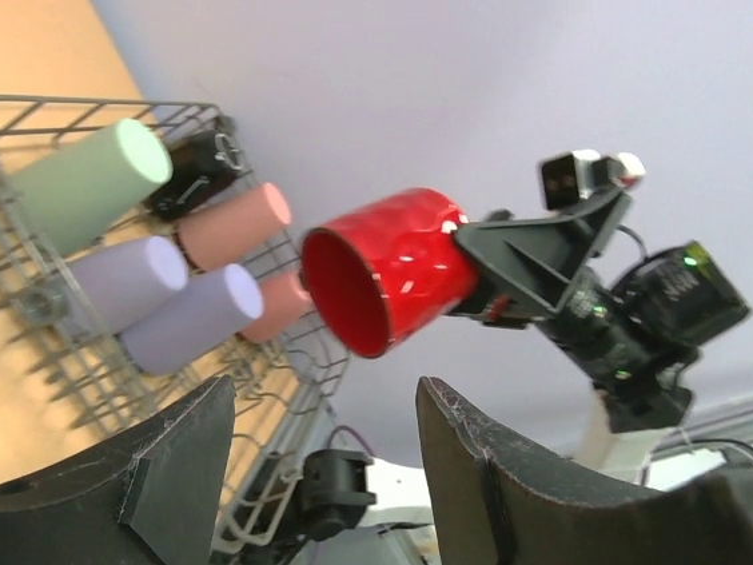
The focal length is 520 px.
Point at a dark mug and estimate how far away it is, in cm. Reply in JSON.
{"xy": [206, 159], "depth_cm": 61.6}
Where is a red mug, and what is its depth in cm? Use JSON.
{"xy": [385, 267], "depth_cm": 28.8}
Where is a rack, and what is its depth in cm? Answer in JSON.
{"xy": [286, 377], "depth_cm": 81.7}
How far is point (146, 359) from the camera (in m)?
0.522
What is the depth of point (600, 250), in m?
0.325
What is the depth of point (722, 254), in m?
0.701
